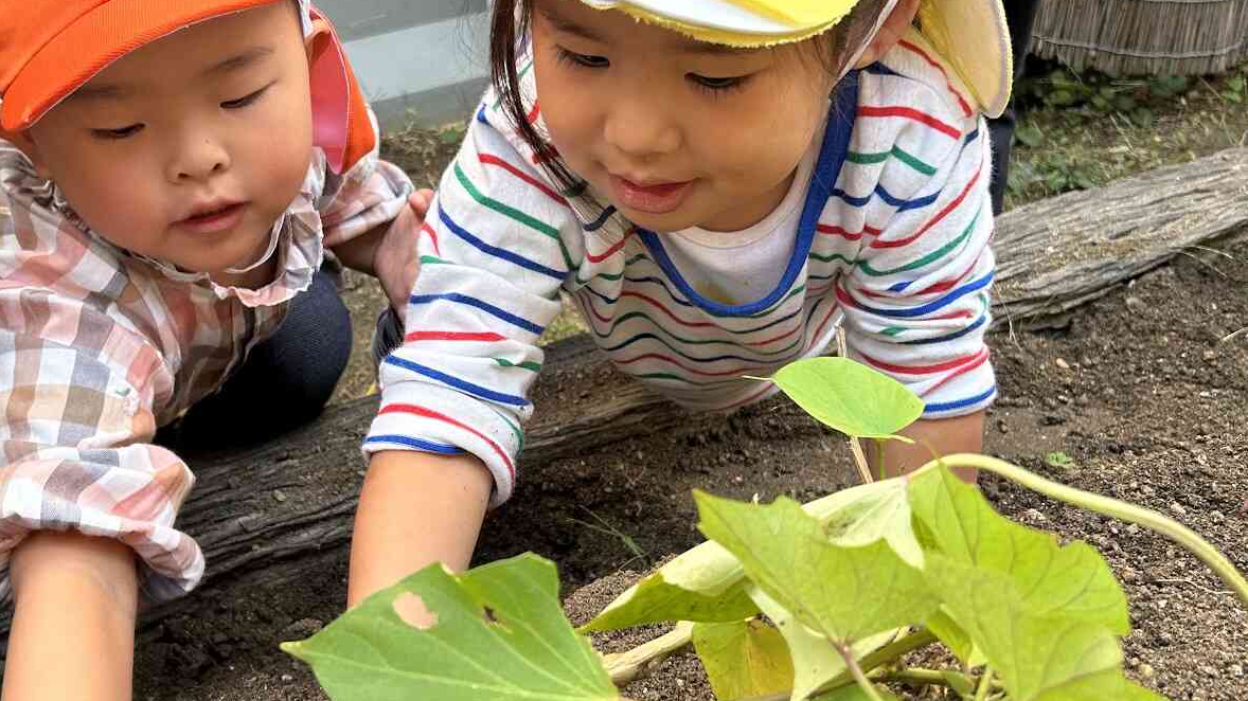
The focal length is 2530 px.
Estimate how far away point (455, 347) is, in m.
1.194
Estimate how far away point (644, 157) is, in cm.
102.7
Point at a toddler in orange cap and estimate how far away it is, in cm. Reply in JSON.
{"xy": [95, 357], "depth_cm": 122.2}
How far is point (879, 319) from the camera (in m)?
1.216
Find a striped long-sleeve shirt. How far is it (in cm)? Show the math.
Position in the image: (657, 319)
Edge pixels: (381, 365), (987, 217)
Size in the image = √((987 − 381)² + (365 − 217)²) = 624 px
Physical size ≈ 29.7 cm
Depth = focal length × physical size / size in the image = 2530 × 29.7 / 624 = 120.4 cm
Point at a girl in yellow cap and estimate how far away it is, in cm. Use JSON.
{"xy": [697, 92], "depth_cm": 101.4}
